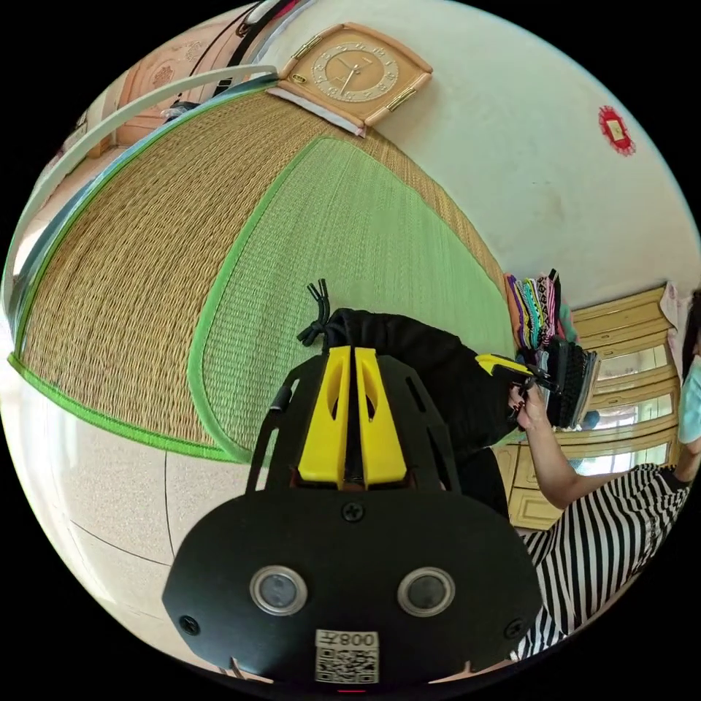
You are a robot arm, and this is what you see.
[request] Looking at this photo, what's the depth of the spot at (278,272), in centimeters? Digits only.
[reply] 23.5
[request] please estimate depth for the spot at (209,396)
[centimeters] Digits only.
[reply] 17.0
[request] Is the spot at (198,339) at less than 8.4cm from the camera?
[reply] no
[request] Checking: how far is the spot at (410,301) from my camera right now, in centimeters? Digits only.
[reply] 38.4
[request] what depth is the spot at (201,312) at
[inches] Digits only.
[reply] 7.0
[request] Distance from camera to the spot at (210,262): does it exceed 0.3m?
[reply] no
